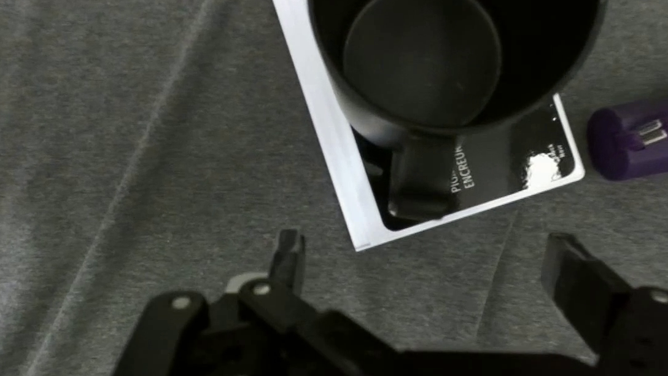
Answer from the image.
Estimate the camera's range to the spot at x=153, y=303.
I'd estimate 108 millimeters.
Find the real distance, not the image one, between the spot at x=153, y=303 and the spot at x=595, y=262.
approx 124 millimeters
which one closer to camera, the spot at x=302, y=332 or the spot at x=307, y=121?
The spot at x=302, y=332 is in front.
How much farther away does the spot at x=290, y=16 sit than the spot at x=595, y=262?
Approximately 109 millimeters.
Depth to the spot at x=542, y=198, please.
It's roughly 242 millimeters from the lens.
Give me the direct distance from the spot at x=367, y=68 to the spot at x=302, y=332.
Approximately 143 millimeters.
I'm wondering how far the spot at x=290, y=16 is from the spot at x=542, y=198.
Just about 167 millimeters.
